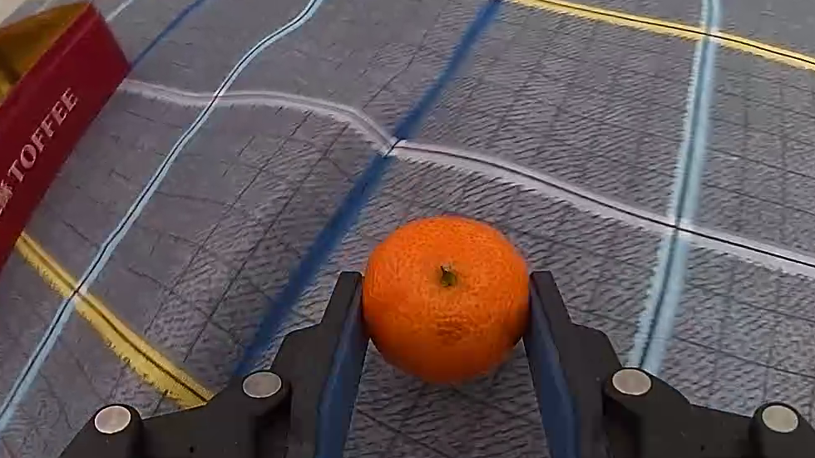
Question: From this vantage point, how far off is the plaid tablecloth near <698, 132>?
Answer: The camera is separated from the plaid tablecloth near <698, 132> by 0.171 m.

Question: Does the mandarin near <447, 298> fit in 0.07 m of space side to side?
Answer: yes

Question: What is the depth value of the mandarin near <447, 298>?
Answer: The depth of the mandarin near <447, 298> is 0.101 m.

